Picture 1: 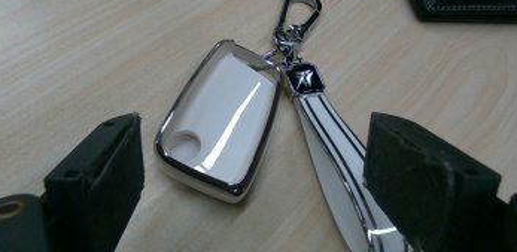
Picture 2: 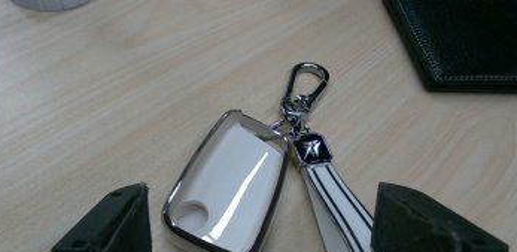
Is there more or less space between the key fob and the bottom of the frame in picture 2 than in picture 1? less
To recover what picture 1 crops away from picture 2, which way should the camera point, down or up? up
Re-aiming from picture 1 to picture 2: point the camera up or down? up
